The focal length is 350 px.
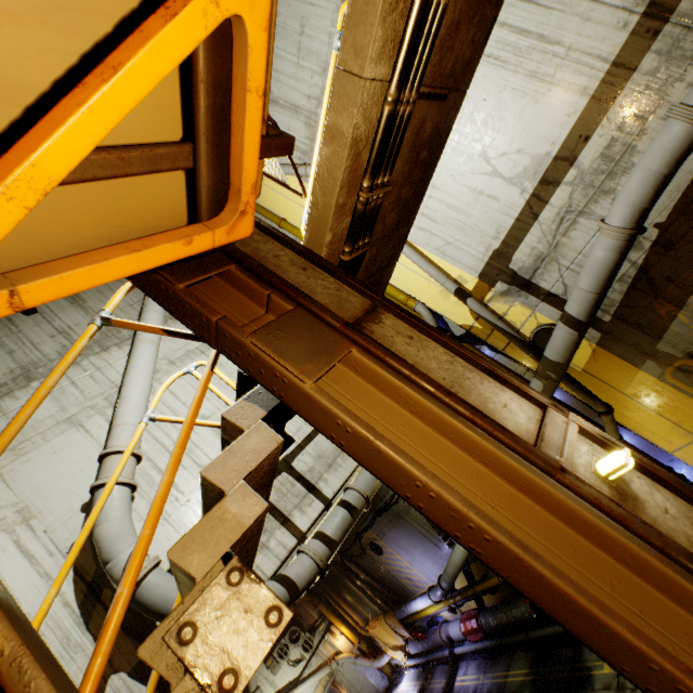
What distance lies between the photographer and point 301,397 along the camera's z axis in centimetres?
189

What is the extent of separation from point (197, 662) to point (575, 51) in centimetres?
855

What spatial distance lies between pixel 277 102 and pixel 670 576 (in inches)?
429

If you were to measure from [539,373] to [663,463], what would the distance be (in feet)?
13.0

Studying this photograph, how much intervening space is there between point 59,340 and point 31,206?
934 cm

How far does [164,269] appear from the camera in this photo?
2.18m

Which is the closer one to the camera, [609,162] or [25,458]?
[609,162]

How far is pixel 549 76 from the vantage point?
587 cm

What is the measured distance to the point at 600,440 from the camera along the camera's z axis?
217 cm

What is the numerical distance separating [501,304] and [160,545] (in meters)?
8.44

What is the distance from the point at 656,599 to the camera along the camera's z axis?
1.68m

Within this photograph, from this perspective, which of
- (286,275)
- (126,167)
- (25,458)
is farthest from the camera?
(25,458)

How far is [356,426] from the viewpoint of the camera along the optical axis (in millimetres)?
1741

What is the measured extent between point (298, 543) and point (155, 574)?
8.51 ft

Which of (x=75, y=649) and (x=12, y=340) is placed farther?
(x=12, y=340)

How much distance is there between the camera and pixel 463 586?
1378 centimetres

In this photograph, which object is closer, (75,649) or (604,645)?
(604,645)

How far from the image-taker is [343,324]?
2.30 metres

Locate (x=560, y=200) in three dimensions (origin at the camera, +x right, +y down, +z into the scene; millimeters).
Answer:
(4060, -2765, 6578)

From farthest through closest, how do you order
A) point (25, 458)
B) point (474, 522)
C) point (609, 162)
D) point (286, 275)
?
point (25, 458)
point (609, 162)
point (286, 275)
point (474, 522)

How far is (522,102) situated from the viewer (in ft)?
20.4

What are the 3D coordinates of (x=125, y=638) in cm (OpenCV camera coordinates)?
(-325, 428, 508)

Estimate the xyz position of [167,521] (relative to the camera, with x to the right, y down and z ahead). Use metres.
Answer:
(-3.25, 3.18, 6.29)
